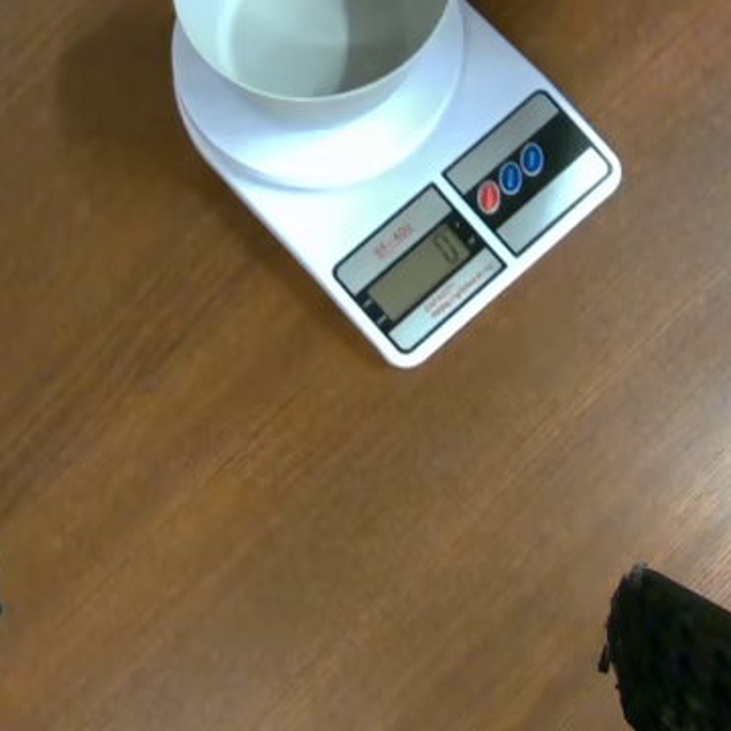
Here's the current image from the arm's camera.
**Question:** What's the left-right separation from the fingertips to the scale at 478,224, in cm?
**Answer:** 8.1 cm to the right

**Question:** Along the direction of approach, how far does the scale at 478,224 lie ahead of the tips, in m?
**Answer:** Approximately 0.251 m

